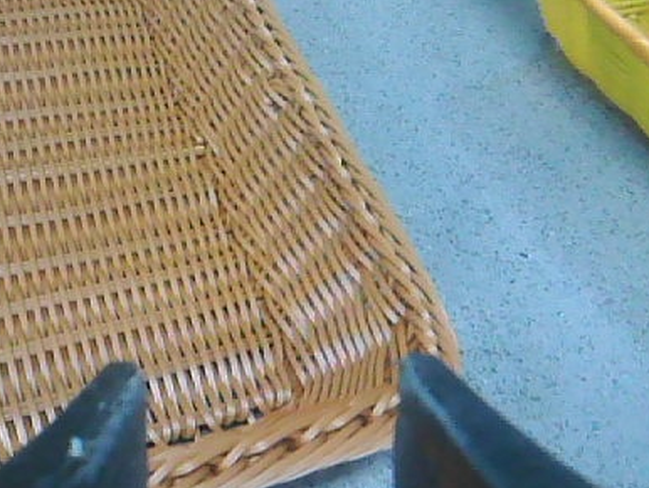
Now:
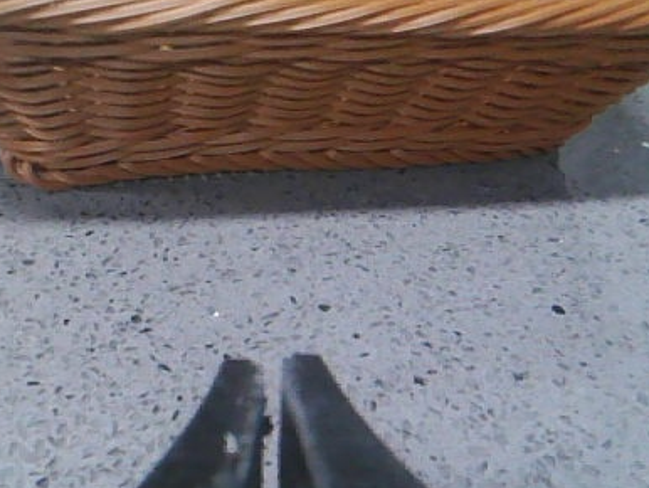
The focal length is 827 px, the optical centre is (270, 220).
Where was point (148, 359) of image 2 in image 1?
out of view
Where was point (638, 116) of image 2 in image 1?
hidden
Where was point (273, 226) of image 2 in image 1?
out of view
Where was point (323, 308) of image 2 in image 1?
out of view
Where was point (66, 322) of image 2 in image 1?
out of view
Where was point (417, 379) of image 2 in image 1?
out of view
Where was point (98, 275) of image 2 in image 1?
out of view
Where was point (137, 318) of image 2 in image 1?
out of view
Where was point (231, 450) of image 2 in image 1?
on the gripper
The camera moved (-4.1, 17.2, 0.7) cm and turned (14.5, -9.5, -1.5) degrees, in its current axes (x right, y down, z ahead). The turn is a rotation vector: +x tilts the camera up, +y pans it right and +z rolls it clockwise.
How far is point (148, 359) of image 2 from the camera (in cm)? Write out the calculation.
Match in image 1: out of view, so can't triangulate
Depth ≈ 18.3 cm
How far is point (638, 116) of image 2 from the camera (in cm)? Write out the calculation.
Match in image 1: hidden, so can't triangulate
Depth ≈ 30.3 cm
